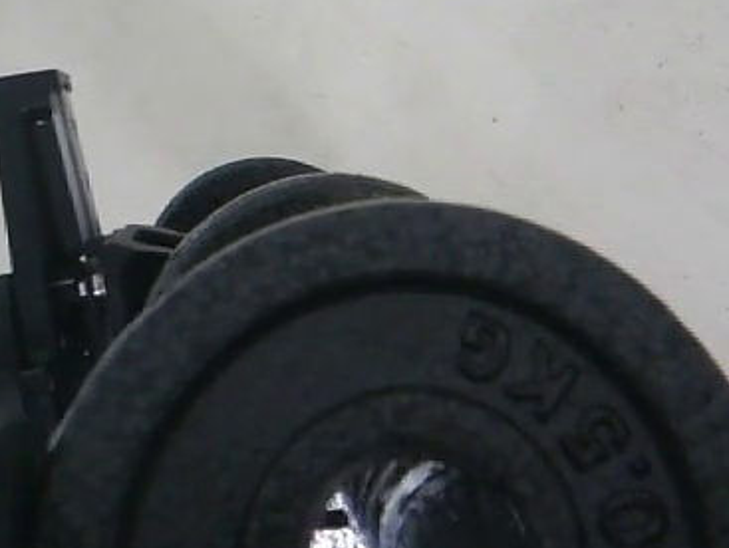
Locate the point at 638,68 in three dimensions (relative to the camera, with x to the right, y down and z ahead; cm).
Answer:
(9.7, -7.2, 33.7)

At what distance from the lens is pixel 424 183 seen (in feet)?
1.330

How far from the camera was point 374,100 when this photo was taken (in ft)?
1.419

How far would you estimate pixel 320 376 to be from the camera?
0.344 feet

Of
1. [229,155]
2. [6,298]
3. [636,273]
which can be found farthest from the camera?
[229,155]

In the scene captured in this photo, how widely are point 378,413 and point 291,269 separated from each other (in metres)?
0.018

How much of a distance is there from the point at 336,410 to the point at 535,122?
281 millimetres

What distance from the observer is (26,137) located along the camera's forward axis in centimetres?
28.6

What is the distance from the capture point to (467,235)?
0.103 meters

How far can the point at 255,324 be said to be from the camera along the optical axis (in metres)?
0.105

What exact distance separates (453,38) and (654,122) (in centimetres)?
10.6

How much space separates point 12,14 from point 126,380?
0.674 meters

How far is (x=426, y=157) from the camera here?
406mm

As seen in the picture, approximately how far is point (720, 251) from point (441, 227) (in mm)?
232

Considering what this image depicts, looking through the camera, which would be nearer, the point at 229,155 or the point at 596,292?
the point at 596,292

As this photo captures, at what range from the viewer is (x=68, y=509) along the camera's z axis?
0.351ft

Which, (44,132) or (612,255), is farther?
(612,255)

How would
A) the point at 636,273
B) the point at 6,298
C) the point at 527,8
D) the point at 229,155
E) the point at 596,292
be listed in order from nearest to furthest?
the point at 596,292
the point at 6,298
the point at 636,273
the point at 527,8
the point at 229,155

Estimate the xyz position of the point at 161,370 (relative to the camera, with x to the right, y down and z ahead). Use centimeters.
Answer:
(-2.1, 1.0, 10.5)

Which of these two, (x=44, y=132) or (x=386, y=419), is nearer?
(x=386, y=419)

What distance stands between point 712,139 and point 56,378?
21.3cm

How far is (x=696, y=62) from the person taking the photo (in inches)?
12.65

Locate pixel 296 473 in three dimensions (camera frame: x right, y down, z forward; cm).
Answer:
(-0.7, 2.1, 10.6)
